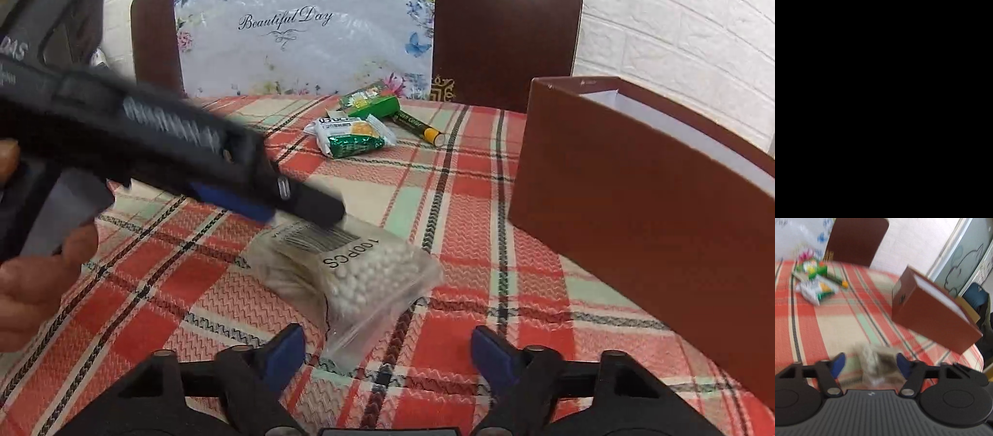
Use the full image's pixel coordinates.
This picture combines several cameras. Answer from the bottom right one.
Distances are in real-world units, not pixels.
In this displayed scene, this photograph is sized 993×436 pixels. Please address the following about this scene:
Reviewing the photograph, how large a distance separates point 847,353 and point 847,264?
1.084 feet

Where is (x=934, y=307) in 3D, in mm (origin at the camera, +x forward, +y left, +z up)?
(236, -102, 39)

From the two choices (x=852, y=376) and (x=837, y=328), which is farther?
(x=837, y=328)

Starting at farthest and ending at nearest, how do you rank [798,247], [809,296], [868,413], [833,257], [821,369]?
[833,257], [798,247], [809,296], [821,369], [868,413]

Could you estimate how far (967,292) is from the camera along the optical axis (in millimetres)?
1266

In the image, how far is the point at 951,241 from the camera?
586mm

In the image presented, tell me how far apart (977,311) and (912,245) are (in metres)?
1.292

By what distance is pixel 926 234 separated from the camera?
47.7 cm

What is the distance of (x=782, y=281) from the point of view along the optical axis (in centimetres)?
18.2

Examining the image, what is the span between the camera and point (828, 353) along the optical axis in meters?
0.149

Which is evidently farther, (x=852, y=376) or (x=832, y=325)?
(x=832, y=325)

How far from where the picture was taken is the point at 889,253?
1.576ft

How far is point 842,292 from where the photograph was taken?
0.842ft

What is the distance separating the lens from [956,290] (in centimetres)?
117.3

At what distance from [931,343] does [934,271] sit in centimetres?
62.4

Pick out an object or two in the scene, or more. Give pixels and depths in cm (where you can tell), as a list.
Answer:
- bag (874,362)
- open brown box (933,318): 25.5 cm

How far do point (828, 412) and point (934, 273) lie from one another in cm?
87.3

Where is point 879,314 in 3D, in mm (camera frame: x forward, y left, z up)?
(269, 9, 27)
